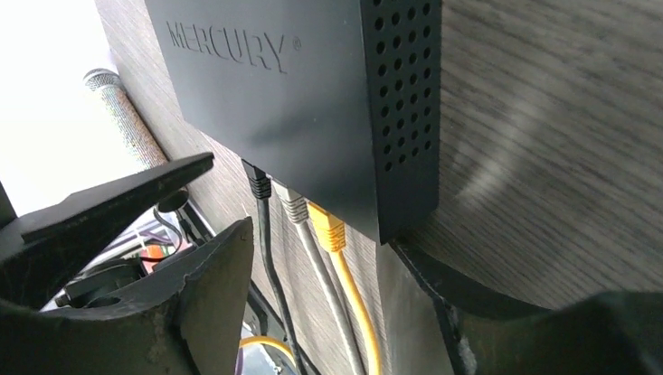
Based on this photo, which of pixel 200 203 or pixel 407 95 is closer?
pixel 407 95

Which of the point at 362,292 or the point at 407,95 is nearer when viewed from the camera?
the point at 407,95

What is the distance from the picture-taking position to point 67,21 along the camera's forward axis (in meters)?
0.457

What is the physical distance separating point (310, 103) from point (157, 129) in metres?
0.374

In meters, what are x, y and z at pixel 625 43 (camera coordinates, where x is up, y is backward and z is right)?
(0.025, -0.068, 0.050)

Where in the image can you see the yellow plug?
(328,229)

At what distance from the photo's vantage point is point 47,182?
573 mm

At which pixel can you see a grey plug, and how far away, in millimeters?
[296, 208], 176 millimeters

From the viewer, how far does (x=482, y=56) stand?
89 millimetres

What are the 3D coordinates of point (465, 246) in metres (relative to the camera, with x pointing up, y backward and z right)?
(-0.018, -0.120, 0.041)

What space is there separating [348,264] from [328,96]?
0.109 metres

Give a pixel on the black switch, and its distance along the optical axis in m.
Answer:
[294,84], 0.110 m

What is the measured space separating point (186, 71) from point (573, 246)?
167 mm

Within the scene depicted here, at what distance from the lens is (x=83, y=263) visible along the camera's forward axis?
11.6 cm

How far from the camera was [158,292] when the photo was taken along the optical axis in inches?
3.10

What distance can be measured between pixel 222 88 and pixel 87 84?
18.25 inches

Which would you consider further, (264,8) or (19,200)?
(19,200)

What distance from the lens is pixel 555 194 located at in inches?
3.53

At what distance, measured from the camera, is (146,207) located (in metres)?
0.134

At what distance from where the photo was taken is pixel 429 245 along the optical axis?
0.440ft
